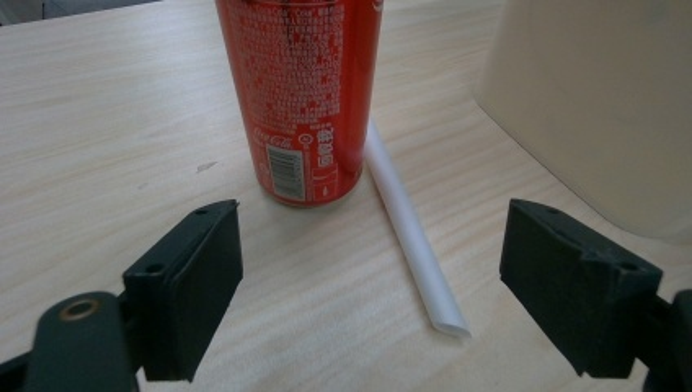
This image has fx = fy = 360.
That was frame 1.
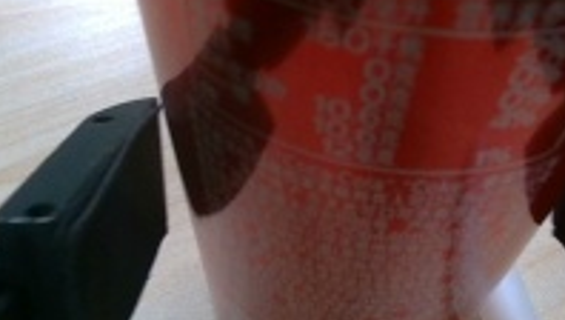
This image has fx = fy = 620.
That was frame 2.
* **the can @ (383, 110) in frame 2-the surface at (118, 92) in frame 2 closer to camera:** The can @ (383, 110) in frame 2.
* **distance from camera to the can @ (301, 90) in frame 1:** 4.7 in.
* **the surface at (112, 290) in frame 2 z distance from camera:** 3.1 in.
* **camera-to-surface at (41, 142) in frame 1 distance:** 7.7 in.
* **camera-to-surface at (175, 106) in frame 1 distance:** 8.6 in.
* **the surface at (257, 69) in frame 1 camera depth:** 4.6 in.
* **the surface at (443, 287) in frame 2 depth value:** 2.6 in.
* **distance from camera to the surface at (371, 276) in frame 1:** 6.2 in.
